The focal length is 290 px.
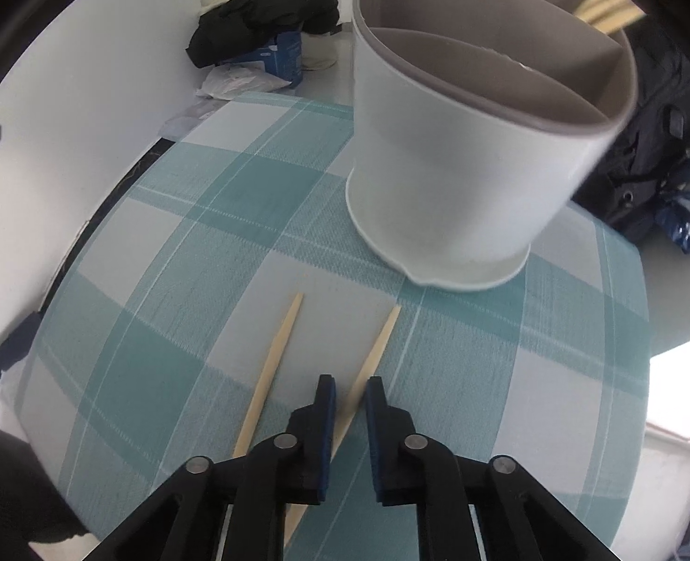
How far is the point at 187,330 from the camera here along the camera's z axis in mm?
134

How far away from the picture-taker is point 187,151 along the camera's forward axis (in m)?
0.204

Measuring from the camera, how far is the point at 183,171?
0.630ft

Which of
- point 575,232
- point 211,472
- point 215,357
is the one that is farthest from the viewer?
point 575,232

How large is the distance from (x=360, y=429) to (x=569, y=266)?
0.178 meters

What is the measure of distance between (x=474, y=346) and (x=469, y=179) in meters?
0.087

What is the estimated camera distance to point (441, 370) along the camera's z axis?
12.8 centimetres

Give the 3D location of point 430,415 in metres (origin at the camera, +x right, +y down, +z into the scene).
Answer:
(0.039, 0.061, 0.118)

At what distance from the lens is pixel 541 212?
91mm

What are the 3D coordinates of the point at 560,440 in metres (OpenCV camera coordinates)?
(0.118, 0.084, 0.106)

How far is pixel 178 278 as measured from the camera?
0.149 meters

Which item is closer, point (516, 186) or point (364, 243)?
point (516, 186)

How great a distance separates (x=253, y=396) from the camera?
120 mm

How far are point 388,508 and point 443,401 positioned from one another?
57mm

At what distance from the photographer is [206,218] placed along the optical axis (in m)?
0.169

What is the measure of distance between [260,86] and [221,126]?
0.825m

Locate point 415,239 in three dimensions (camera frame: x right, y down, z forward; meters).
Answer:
(0.030, -0.018, 0.123)

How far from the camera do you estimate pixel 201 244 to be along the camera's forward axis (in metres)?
0.160

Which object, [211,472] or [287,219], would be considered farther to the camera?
[287,219]

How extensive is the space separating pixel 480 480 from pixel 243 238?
0.162 metres

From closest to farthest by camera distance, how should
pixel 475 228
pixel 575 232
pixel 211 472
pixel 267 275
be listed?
pixel 211 472
pixel 475 228
pixel 267 275
pixel 575 232

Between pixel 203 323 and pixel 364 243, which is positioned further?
pixel 364 243

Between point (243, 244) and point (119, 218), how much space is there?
0.394 ft
